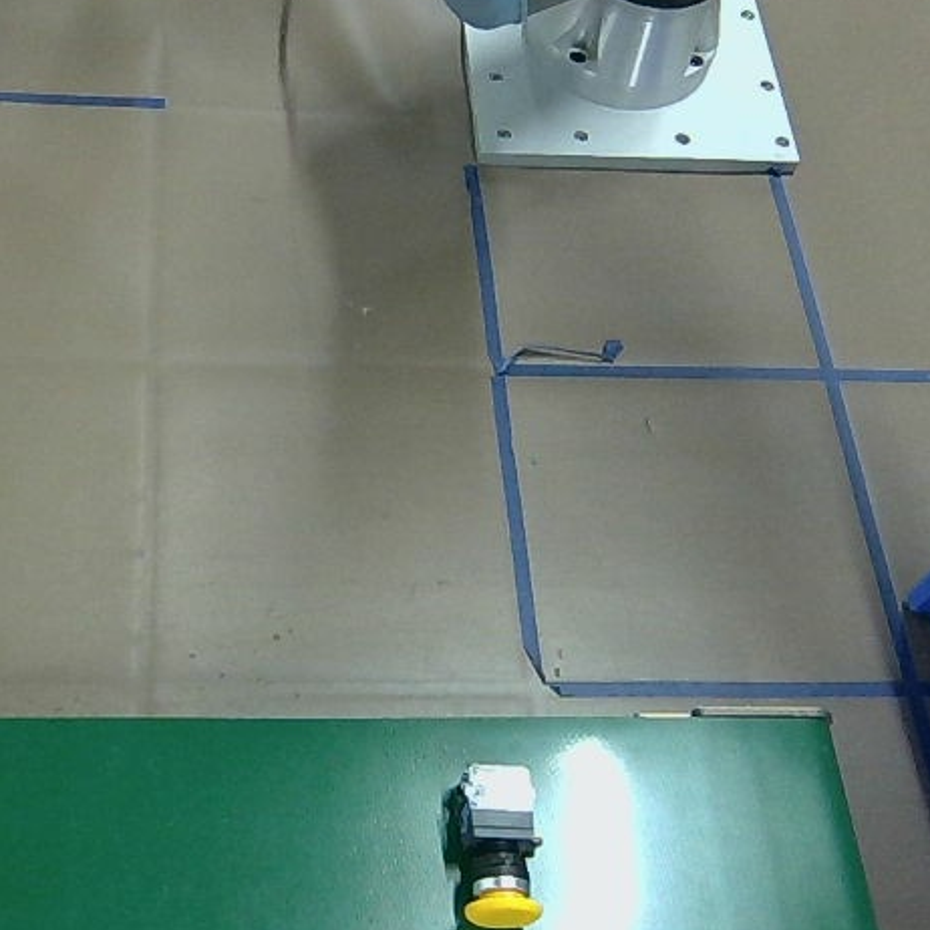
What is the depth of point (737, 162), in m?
1.09
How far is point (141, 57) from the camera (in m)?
1.11
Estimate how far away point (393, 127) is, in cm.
109.1
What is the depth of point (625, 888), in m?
0.74
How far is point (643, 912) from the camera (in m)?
0.74
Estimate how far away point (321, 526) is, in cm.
91.3
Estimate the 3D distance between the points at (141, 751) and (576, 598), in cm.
30.8
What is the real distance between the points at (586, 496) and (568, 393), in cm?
8.4
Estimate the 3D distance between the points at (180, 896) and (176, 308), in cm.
43.1
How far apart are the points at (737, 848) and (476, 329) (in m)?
0.41
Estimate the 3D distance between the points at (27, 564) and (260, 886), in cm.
27.0
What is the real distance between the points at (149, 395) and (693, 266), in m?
0.42
